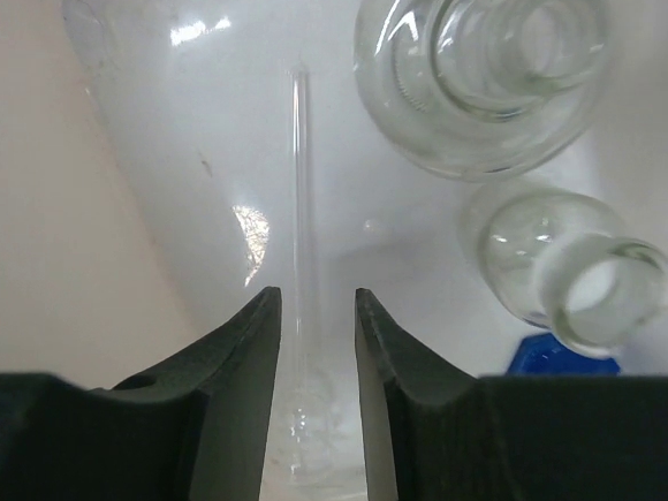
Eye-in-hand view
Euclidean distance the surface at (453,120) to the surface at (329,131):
70 millimeters
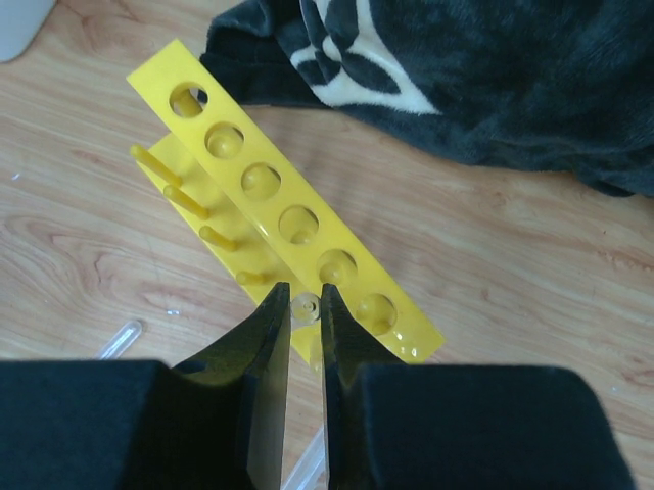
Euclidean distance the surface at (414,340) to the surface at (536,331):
150 millimeters
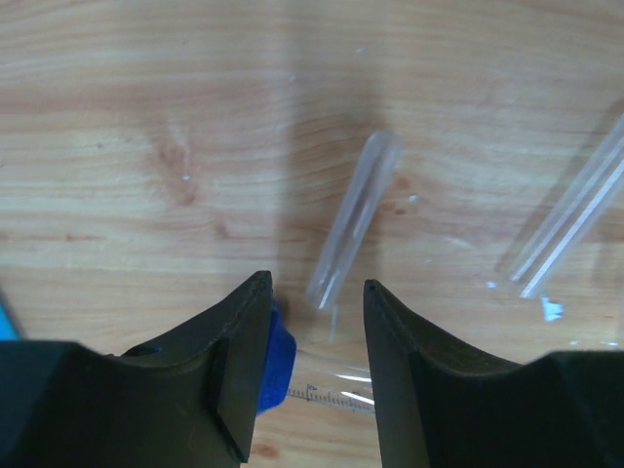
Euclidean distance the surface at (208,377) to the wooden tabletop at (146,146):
119 millimeters
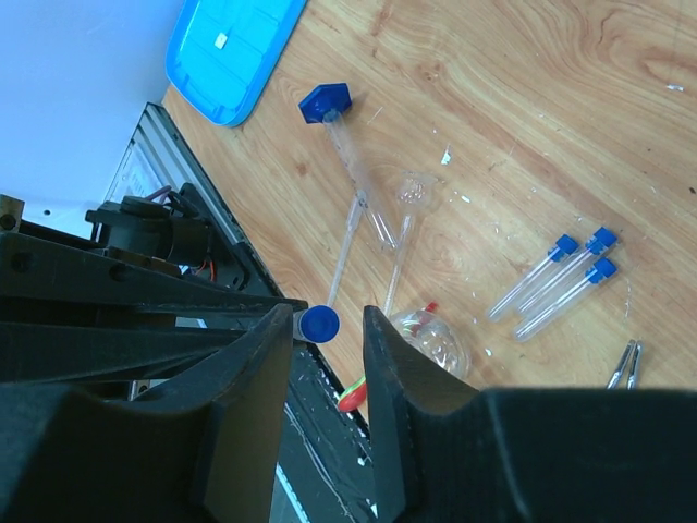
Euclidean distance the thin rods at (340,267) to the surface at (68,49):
527 millimeters
